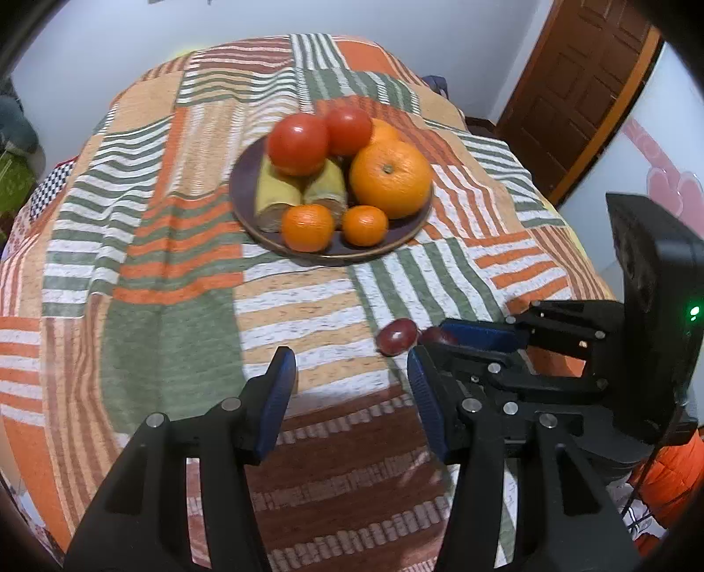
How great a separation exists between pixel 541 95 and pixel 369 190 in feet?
6.864

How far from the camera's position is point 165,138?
0.250 metres

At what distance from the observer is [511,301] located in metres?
0.194

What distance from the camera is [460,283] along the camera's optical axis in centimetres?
20.2

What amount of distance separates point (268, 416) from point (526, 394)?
0.368 feet

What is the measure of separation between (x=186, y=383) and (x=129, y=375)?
40mm

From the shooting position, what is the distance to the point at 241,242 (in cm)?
20.1

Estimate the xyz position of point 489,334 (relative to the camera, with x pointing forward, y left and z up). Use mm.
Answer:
(148, -83, -31)

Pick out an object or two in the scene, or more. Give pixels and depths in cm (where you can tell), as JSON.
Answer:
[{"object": "dark plate", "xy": [247, 206], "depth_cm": 20.5}, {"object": "wooden door", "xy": [572, 88]}]

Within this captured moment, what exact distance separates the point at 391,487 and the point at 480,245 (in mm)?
211

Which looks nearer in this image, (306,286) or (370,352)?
(370,352)

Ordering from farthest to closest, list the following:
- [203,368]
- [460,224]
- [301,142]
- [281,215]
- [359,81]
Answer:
[359,81], [460,224], [281,215], [301,142], [203,368]

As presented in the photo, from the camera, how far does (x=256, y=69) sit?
34.0 cm

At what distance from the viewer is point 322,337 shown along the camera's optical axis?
0.168 metres

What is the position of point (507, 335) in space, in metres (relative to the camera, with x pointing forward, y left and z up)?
(0.141, -0.092, -0.031)

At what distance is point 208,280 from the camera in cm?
18.1

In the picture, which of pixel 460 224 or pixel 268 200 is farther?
pixel 460 224

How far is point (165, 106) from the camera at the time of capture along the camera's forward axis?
26.2 centimetres
